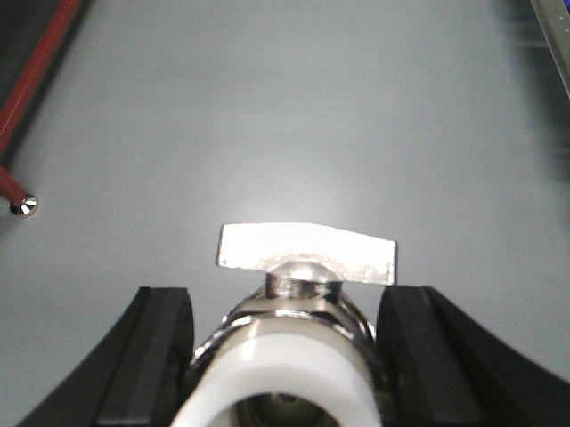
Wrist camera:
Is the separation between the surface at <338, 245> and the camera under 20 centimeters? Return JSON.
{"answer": false}
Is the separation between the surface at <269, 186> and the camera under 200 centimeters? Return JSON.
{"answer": true}
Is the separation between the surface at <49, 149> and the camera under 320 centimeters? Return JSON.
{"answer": true}
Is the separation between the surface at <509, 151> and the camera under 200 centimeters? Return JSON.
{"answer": true}
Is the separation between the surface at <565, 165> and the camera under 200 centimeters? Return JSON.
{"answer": true}
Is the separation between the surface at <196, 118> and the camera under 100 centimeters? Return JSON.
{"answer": false}
